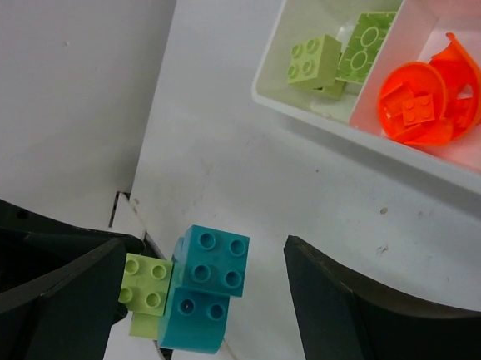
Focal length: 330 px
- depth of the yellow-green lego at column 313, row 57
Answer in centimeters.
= 23.4
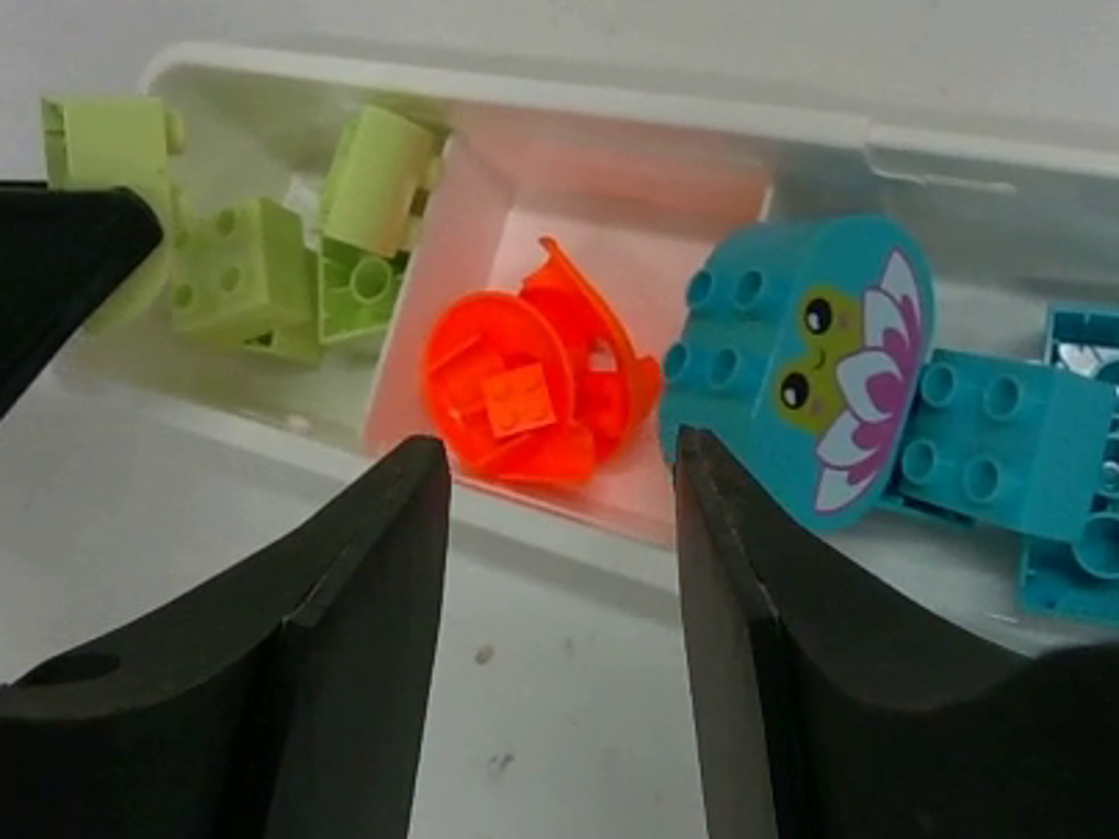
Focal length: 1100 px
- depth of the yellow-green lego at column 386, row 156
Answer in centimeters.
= 27.8
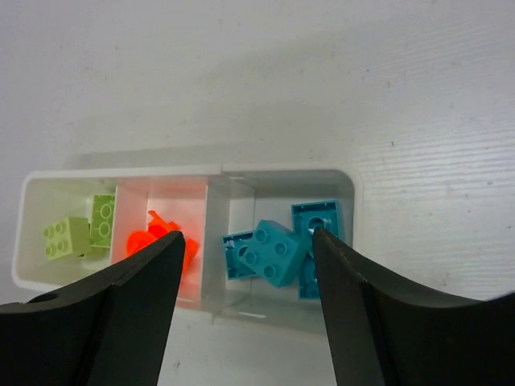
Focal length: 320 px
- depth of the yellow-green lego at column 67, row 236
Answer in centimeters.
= 26.6
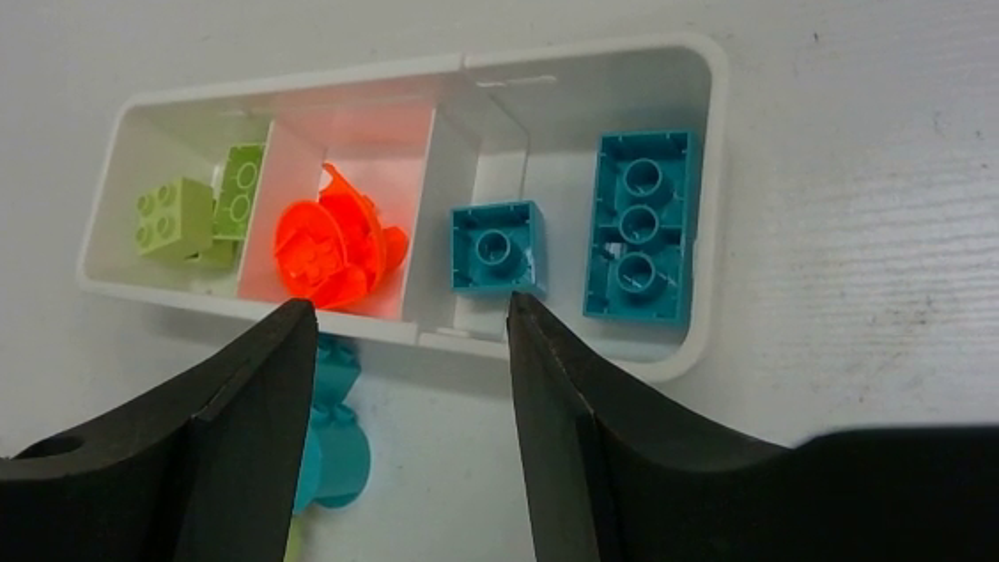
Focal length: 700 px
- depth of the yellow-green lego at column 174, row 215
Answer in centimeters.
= 32.0
